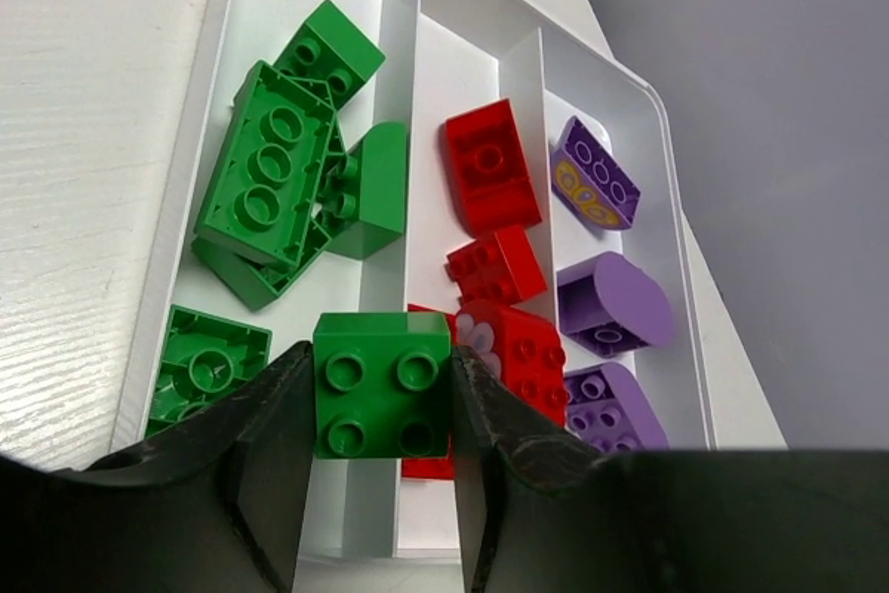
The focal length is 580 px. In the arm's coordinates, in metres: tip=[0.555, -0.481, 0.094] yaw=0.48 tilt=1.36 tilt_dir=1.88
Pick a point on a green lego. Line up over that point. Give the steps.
Green lego: pixel (383, 363)
Where the gripper would land: (382, 357)
Error right in the picture ≈ -0.007 m
Error up in the picture ≈ -0.005 m
Picture right, in the arm's axes = (cos(yaw), sin(yaw)) = (cos(0.48), sin(0.48)) = (0.887, 0.462)
Picture up, in the arm's axes = (-sin(yaw), cos(yaw)) = (-0.462, 0.887)
Move = error right × picture right + error up × picture up = -0.007 × (0.887, 0.462) + (-0.005) × (-0.462, 0.887) = (-0.004, -0.008) m
Goal = tip + move = (0.555, -0.481) + (-0.004, -0.008) = (0.551, -0.489) m
Distance to move = √((-0.004)² + (-0.008)²) = 0.009 m
Already lined up (within 0.02 m)? 0.009 < 0.02, so yes
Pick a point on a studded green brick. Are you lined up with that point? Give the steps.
Studded green brick: pixel (255, 285)
Where the gripper would land: (382, 357)
Error right in the picture ≈ -0.017 m
Error up in the picture ≈ 0.034 m
Picture right, in the arm's axes = (cos(yaw), sin(yaw)) = (cos(0.48), sin(0.48)) = (0.887, 0.462)
Picture up, in the arm's axes = (-sin(yaw), cos(yaw)) = (-0.462, 0.887)
Move = error right × picture right + error up × picture up = -0.017 × (0.887, 0.462) + 0.034 × (-0.462, 0.887) = (-0.031, 0.022) m
Goal = tip + move = (0.555, -0.481) + (-0.031, 0.022) = (0.524, -0.459) m
Distance to move = √((-0.031)² + 0.022²) = 0.038 m
Lined up (within 0.02 m)? 0.038 ≥ 0.02, so no
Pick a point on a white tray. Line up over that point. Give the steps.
White tray: pixel (465, 45)
Where the gripper would land: (382, 357)
Error right in the picture ≈ 0.088 m
Error up in the picture ≈ 0.210 m
Picture right, in the arm's axes = (cos(yaw), sin(yaw)) = (cos(0.48), sin(0.48)) = (0.887, 0.462)
Picture up, in the arm's axes = (-sin(yaw), cos(yaw)) = (-0.462, 0.887)
Move = error right × picture right + error up × picture up = 0.088 × (0.887, 0.462) + 0.210 × (-0.462, 0.887) = (-0.019, 0.227) m
Goal = tip + move = (0.555, -0.481) + (-0.019, 0.227) = (0.536, -0.254) m
Distance to move = √((-0.019)² + 0.227²) = 0.228 m
Already lined up (within 0.02 m)? 0.228 ≥ 0.02, so no
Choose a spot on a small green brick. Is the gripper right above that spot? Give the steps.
Small green brick: pixel (264, 183)
Where the gripper would land: (382, 357)
Error right in the picture ≈ -0.024 m
Error up in the picture ≈ 0.061 m
Picture right, in the arm's axes = (cos(yaw), sin(yaw)) = (cos(0.48), sin(0.48)) = (0.887, 0.462)
Picture up, in the arm's axes = (-sin(yaw), cos(yaw)) = (-0.462, 0.887)
Move = error right × picture right + error up × picture up = -0.024 × (0.887, 0.462) + 0.061 × (-0.462, 0.887) = (-0.049, 0.043) m
Goal = tip + move = (0.555, -0.481) + (-0.049, 0.043) = (0.506, -0.438) m
Distance to move = √((-0.049)² + 0.043²) = 0.065 m
Lined up (within 0.02 m)? 0.065 ≥ 0.02, so no
